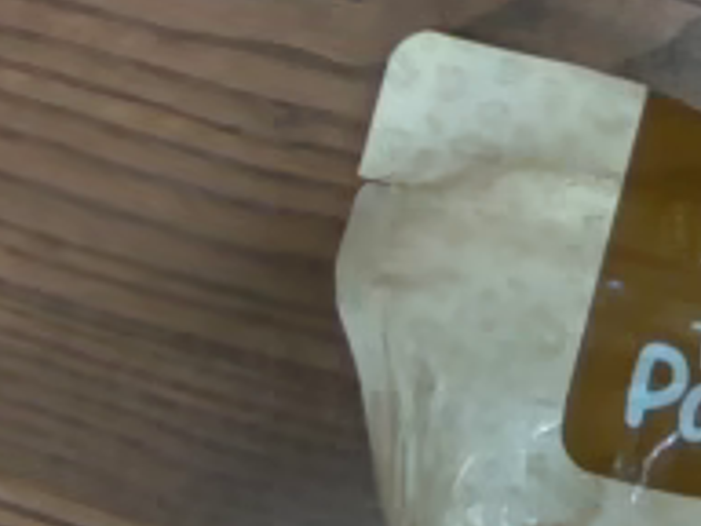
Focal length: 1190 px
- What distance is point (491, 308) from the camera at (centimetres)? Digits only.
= 18.5
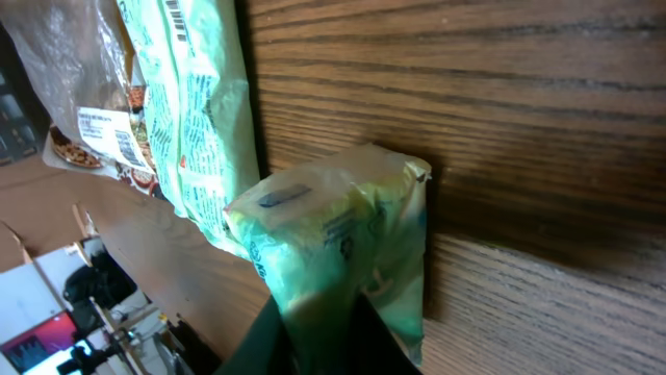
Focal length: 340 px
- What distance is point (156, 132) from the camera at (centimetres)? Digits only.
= 15.8
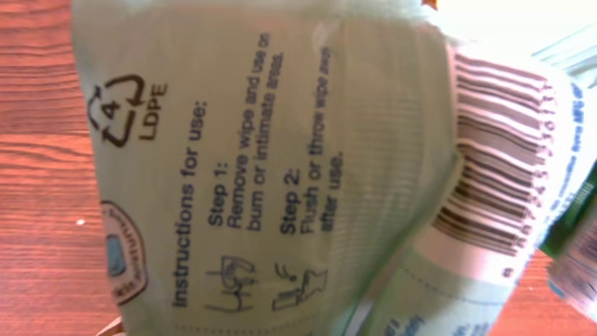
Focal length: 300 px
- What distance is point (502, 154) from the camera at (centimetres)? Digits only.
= 6.1
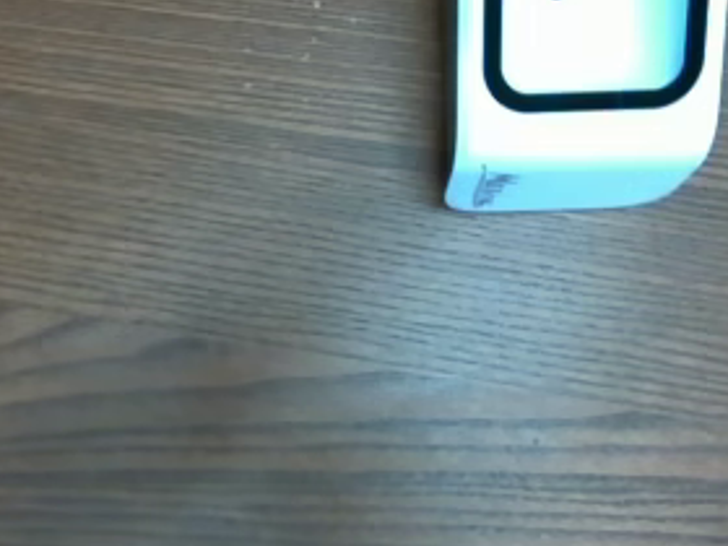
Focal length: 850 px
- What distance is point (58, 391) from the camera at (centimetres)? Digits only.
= 33.6
